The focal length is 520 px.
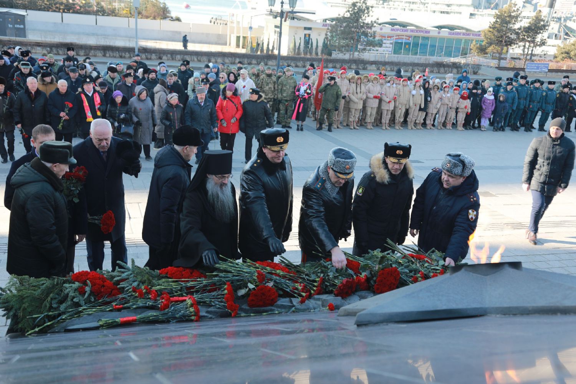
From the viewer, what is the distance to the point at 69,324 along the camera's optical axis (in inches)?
113

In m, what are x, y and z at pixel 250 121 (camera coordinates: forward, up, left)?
(11.52, 1.57, 0.83)

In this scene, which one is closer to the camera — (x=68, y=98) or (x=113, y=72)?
(x=68, y=98)

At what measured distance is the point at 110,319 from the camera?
288 centimetres

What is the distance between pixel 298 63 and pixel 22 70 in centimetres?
2617

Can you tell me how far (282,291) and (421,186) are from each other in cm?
243

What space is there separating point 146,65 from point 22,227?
13014 mm

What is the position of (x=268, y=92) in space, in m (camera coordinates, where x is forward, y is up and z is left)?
(16.31, 3.12, 0.62)

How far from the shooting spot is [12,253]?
424cm

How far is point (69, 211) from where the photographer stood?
15.6ft

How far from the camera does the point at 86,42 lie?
4425 cm

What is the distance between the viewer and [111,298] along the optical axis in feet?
10.5

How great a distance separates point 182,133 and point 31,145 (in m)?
6.89

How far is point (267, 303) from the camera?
319cm

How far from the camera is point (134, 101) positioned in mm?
10688

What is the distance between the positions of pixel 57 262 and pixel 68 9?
2128 inches

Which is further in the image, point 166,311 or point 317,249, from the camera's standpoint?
point 317,249

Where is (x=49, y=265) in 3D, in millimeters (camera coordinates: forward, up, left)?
(4344, -617, 1987)

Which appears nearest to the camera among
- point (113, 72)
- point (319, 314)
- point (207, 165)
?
point (319, 314)

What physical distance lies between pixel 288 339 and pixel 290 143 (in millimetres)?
12132

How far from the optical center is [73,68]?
12.3m

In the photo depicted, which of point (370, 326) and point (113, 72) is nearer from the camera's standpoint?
point (370, 326)

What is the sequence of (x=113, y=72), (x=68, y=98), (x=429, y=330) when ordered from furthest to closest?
(x=113, y=72)
(x=68, y=98)
(x=429, y=330)
